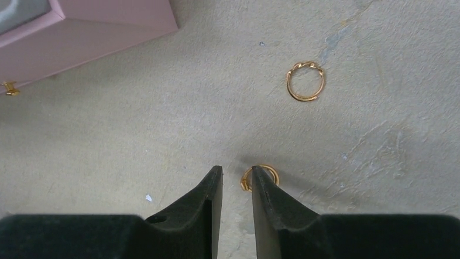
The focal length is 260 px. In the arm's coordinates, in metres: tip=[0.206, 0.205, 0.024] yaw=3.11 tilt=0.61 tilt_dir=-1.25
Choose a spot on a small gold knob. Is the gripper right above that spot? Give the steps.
Small gold knob: at (11, 91)
Spot straight below the gripper: (243, 160)
Error right in the picture: about -0.142 m
Error up in the picture: about 0.045 m
Picture right, in the arm's axes = (cos(yaw), sin(yaw)) = (cos(3.11), sin(3.11)) = (-1.000, 0.032)
Picture up, in the arm's axes = (-sin(yaw), cos(yaw)) = (-0.032, -1.000)
Move = error right * picture right + error up * picture up = -0.142 * (-1.000, 0.032) + 0.045 * (-0.032, -1.000) = (0.141, -0.050) m
New position = tip + move = (0.206, 0.205) + (0.141, -0.050) = (0.347, 0.155) m
Distance to move = sqrt(0.141^2 + (-0.050)^2) = 0.150 m
Lined up (within 0.02 m)? 0.150 >= 0.02, so no
